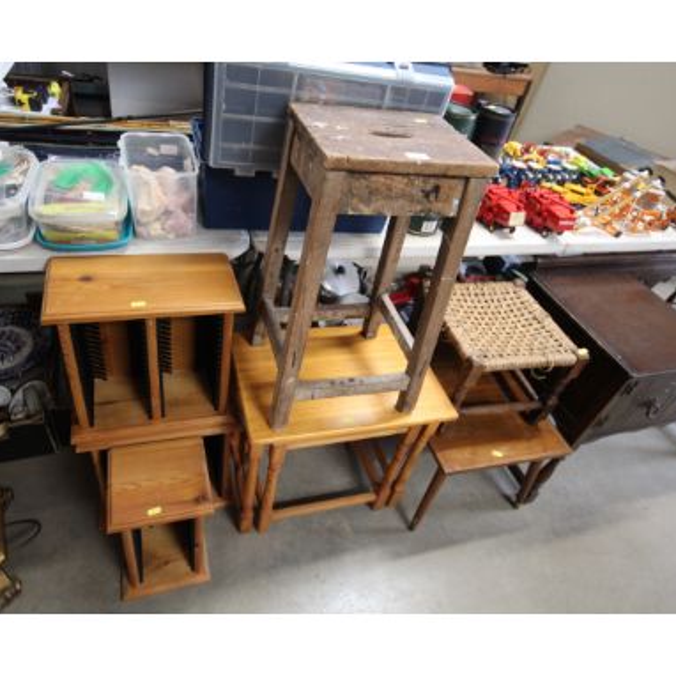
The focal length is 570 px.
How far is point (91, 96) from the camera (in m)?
2.16
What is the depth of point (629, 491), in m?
2.10
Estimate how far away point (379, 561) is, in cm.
174.3
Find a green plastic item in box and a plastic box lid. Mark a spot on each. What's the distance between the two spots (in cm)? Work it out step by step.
Green plastic item in box: pixel (84, 176), depth ≈ 138.6 cm
Plastic box lid: pixel (78, 192), depth ≈ 133.2 cm
Offset in the image plane ≈ 5.3 cm
Depth offset = 138.6 - 133.2 = 5.4 cm
Distance = √(offset in the image plane² + depth offset²) = √(5.3² + 5.4²) = 7.6 cm
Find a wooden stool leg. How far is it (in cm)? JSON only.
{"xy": [305, 296], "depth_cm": 116.5}
